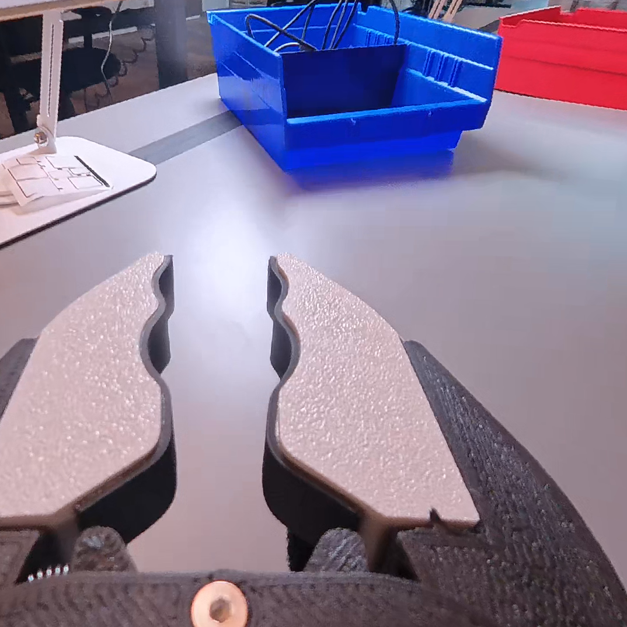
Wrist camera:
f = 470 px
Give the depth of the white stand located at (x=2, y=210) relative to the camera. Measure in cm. 34.0 centimeters
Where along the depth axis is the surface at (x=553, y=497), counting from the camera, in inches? 3.0 inches
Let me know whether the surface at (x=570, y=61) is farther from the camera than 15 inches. yes
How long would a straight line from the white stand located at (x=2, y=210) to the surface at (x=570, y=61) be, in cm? 78.1 centimeters
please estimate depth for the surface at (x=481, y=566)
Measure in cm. 6.5 centimeters
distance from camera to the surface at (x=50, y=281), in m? 0.286 meters
